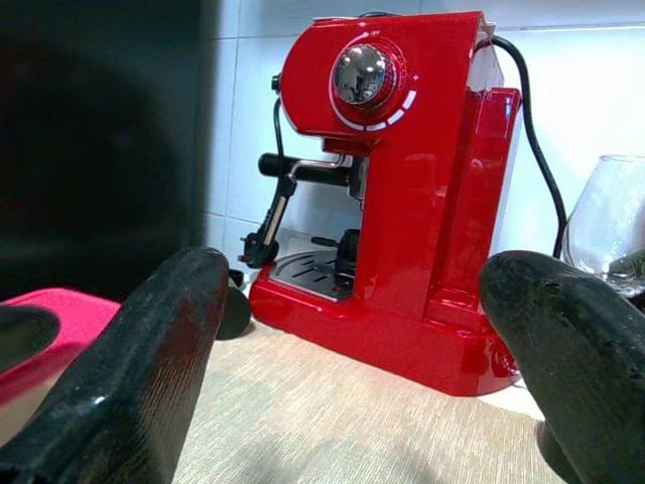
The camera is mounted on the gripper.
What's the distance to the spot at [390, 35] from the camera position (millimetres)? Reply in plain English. The range from the camera to the spot at [390, 35] is 310 millimetres.
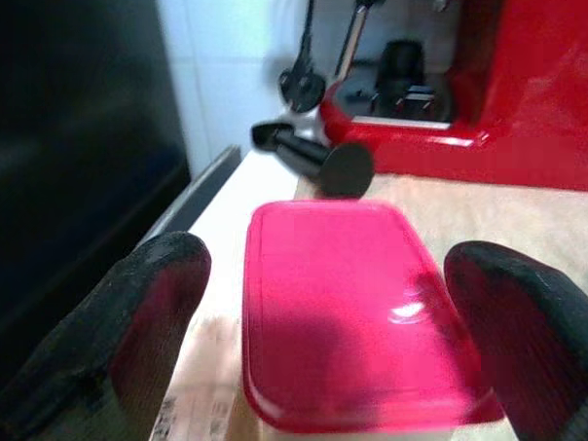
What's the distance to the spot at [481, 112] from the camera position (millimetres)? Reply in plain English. The range from the camera to the spot at [481, 112] is 294 millimetres.
